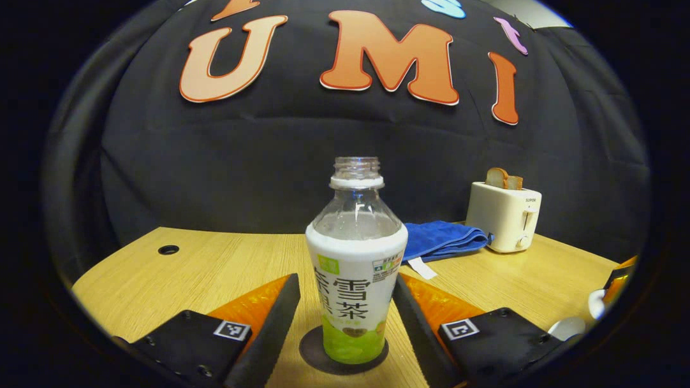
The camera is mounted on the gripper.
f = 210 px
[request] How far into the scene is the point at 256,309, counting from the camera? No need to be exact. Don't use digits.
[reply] Nine centimetres.
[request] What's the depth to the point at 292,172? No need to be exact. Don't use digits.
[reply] Forty-four centimetres.
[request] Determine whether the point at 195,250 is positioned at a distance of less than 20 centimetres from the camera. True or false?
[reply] False.
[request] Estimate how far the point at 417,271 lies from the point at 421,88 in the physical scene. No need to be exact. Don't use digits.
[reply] Forty-seven centimetres.
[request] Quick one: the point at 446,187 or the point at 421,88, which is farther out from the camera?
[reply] The point at 446,187.
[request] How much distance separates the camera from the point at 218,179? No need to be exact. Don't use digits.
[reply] Forty-two centimetres.
